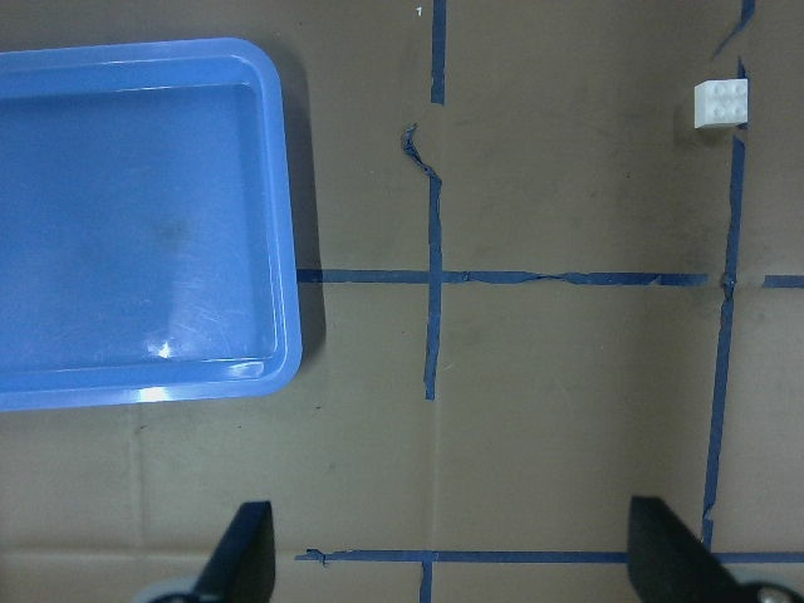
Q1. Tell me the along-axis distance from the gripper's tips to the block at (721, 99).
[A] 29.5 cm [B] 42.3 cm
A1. A

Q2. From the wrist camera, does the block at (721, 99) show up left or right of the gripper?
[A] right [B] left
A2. A

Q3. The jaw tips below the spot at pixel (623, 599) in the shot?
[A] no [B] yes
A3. A

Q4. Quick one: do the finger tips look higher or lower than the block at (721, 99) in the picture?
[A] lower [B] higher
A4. A

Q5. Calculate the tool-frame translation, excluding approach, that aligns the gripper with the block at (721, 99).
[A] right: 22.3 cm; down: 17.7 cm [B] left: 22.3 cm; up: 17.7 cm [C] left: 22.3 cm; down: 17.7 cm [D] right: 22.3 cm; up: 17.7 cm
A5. D

